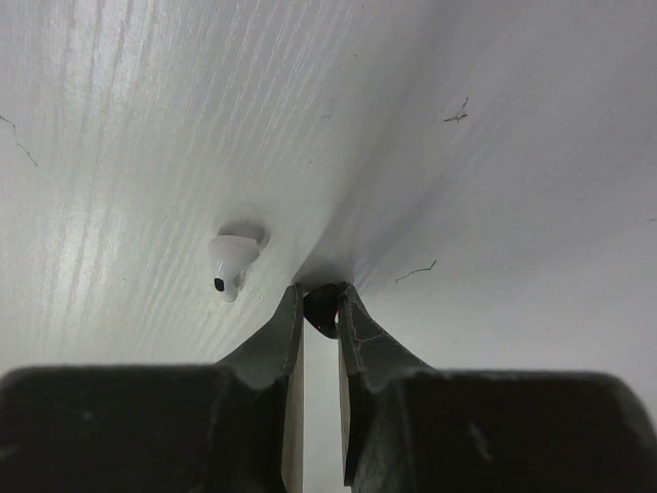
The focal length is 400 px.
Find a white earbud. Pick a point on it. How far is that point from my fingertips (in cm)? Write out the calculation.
Where the fingertips would meet: pixel (323, 293), depth ≈ 14.9 cm
White earbud: pixel (233, 252), depth ≈ 12.9 cm
Ahead = object depth − fingertip depth = 12.9 − 14.9 = -2.0 cm
Right of the fingertips ≈ -2.9 cm
Down from the fingertips ≈ -1.5 cm
Total distance = √(ahead² + right² + down²) = √((-2.0)² + (-2.9)² + (-1.5)²) = 3.8 cm
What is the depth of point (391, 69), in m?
0.100
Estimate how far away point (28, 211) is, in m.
0.126
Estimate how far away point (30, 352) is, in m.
0.176
